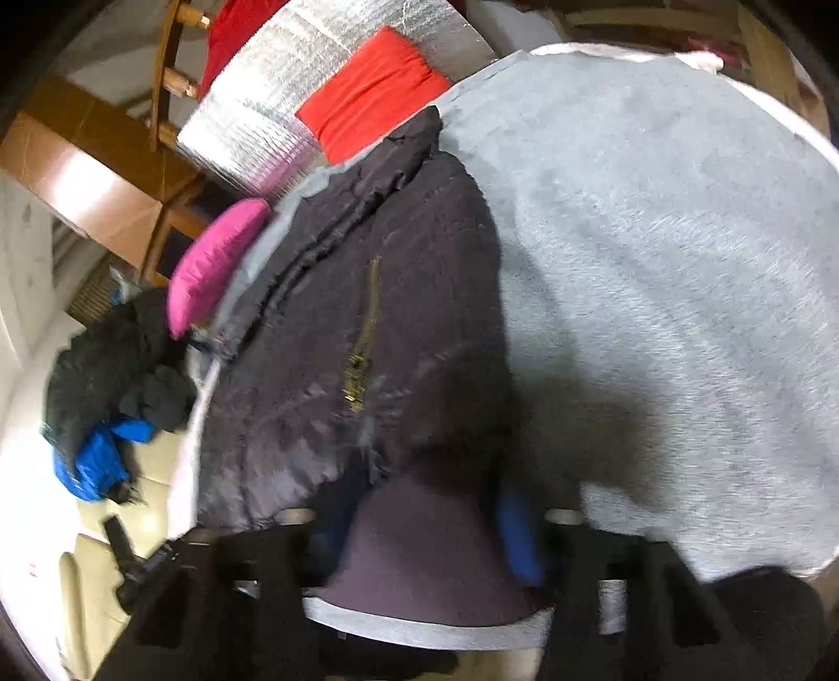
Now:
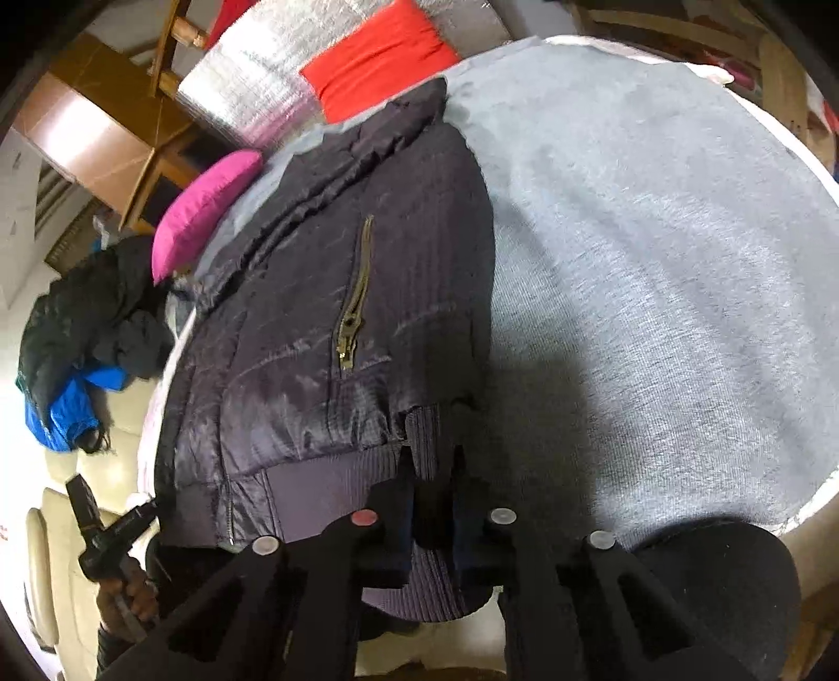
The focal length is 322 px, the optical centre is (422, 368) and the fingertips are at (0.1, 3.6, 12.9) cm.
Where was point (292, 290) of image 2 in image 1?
[307, 335]
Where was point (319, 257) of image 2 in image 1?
[330, 300]
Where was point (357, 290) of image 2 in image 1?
[365, 331]
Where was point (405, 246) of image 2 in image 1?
[414, 285]
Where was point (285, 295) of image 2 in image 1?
[301, 340]
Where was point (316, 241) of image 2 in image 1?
[328, 285]
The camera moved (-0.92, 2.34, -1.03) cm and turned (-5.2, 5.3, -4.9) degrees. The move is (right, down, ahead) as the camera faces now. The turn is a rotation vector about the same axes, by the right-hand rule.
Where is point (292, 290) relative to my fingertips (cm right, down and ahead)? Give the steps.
Match in image 1: (307, 335)
Lens distortion: too large to triangulate
Depth ≈ 24.6 cm
Right of the camera ≈ -10.8 cm
Down from the camera ≈ -6.4 cm
From the fingertips = (right, down, depth) - fingertips = (-10.8, -6.4, 24.6) - (0.1, 3.6, 12.9) = (-10.9, -10.0, 11.7) cm
Between the fingers? no
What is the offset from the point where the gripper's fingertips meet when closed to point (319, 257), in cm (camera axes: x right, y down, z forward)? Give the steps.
Match in image 1: (330, 300)
Lens distortion: too large to triangulate
Depth ≈ 24.6 cm
Right of the camera ≈ -8.6 cm
Down from the camera ≈ -9.2 cm
From the fingertips = (right, down, depth) - fingertips = (-8.6, -9.2, 24.6) - (0.1, 3.6, 12.9) = (-8.7, -12.8, 11.7) cm
Between the fingers? no
